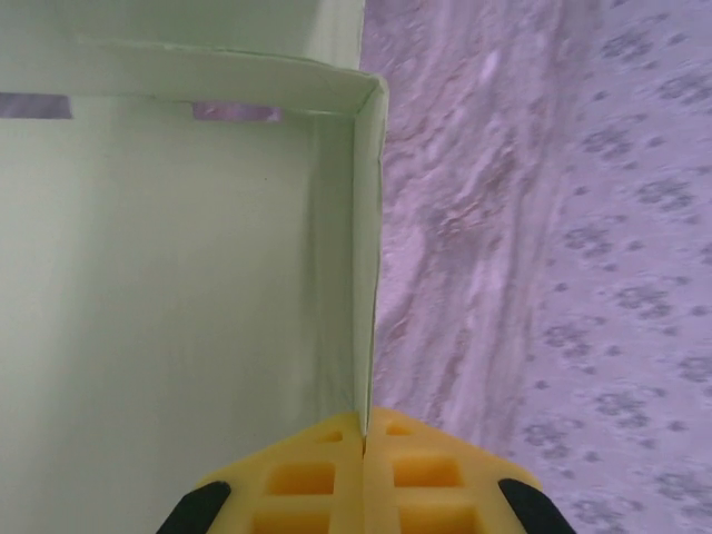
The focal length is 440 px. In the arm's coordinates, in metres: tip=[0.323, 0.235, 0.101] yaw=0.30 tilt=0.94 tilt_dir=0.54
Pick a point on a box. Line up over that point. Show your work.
Box: at (119, 345)
Going straight down, the gripper lands at: (156, 340)
Offset right in the image ≈ -0.010 m
Offset up in the image ≈ 0.001 m
Image right, in the arm's axes = (cos(yaw), sin(yaw)) = (cos(0.30), sin(0.30)) = (0.955, 0.296)
Image up, in the arm's axes = (-sin(yaw), cos(yaw)) = (-0.296, 0.955)
Move = offset right × image right + offset up × image up = -0.010 × (0.955, 0.296) + 0.001 × (-0.296, 0.955) = (-0.010, -0.002) m
Goal = tip + move = (0.323, 0.235) + (-0.010, -0.002) = (0.313, 0.233) m
Length of the move = √((-0.010)² + (-0.002)²) = 0.010 m
Already lined up (within 0.02 m)? 0.010 < 0.02, so yes
